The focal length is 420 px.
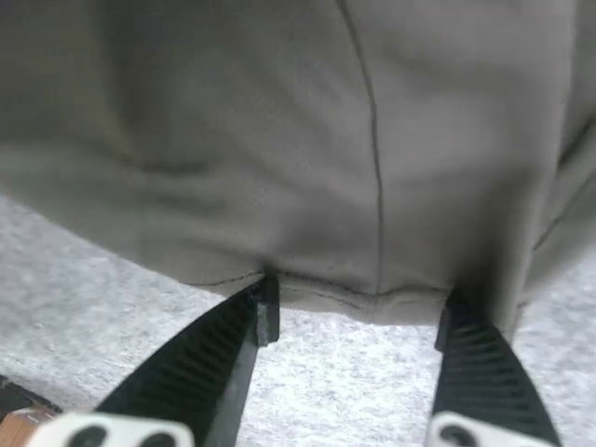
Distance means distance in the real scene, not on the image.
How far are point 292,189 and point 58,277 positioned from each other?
93 millimetres

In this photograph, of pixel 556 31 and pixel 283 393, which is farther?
pixel 283 393

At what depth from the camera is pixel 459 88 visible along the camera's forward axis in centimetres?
7.9

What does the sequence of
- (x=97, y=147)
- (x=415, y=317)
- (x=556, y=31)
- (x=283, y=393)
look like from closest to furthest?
(x=556, y=31)
(x=97, y=147)
(x=415, y=317)
(x=283, y=393)

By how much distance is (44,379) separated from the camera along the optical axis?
20.1 centimetres

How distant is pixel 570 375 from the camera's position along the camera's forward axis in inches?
5.46

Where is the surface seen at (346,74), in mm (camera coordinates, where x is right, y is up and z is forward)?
(8, 29, 81)

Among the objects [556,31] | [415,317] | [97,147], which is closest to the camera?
[556,31]

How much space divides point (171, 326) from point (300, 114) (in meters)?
0.100

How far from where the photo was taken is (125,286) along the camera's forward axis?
5.49 inches

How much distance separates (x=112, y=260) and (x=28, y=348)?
0.288 feet

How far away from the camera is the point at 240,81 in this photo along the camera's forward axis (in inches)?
3.34

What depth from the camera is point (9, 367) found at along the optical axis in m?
0.195

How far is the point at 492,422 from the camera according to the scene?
77 millimetres

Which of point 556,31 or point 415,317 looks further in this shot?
point 415,317

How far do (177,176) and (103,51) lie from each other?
0.031 metres

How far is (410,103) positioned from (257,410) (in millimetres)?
159

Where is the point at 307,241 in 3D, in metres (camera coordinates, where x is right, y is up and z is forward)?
(0.000, -0.005, 0.112)

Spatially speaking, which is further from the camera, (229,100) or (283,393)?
(283,393)

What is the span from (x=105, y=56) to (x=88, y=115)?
0.016 metres

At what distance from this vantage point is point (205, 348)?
97 mm

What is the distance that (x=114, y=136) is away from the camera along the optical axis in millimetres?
99

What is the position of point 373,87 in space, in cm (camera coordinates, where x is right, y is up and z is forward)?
(1.3, 2.7, 8.2)
